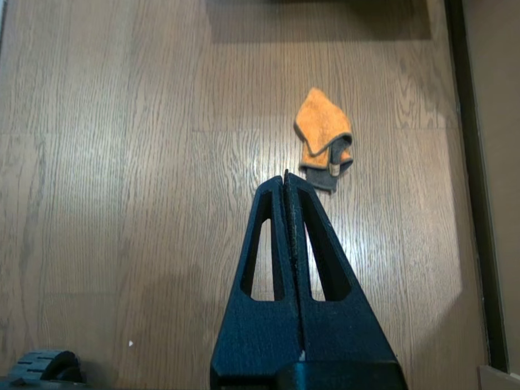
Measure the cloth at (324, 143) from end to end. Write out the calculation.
Real size ≈ 19.8 cm
Edges: (317, 88), (331, 192)
Size in the image = √((331 − 317)² + (192 − 88)²) = 105 px
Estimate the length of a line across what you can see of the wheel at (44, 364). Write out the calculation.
Real size ≈ 9.7 cm
Edges: (16, 363), (79, 366)
Size in the image = √((79 − 16)² + (366 − 363)²) = 63 px
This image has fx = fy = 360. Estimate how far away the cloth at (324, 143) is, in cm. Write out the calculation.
Depth = focal length × real size ÷ size in the image = 360 × 19.8 ÷ 105 = 67.9 cm
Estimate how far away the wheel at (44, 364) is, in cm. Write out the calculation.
Depth = focal length × real size ÷ size in the image = 360 × 9.7 ÷ 63 = 55.4 cm
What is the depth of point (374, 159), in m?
0.66
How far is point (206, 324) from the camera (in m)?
0.61
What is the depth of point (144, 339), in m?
0.61
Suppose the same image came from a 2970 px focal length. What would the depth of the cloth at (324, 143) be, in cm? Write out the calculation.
Depth = focal length × real size ÷ size in the image = 2970 × 19.8 ÷ 105 = 560.1 cm
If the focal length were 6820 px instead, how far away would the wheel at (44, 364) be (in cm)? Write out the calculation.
Depth = focal length × real size ÷ size in the image = 6820 × 9.7 ÷ 63 = 1050.1 cm
